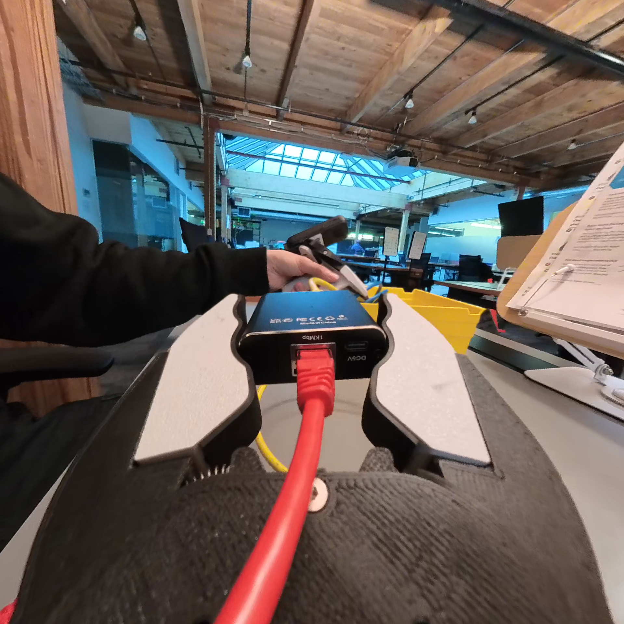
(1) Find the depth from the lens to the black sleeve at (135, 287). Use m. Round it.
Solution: 0.36 m
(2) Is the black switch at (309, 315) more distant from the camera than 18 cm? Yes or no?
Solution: no
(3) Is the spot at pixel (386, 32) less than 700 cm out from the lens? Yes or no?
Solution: yes
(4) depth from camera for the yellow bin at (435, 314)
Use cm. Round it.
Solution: 40 cm
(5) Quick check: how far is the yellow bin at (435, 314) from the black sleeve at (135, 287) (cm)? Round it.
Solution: 44 cm
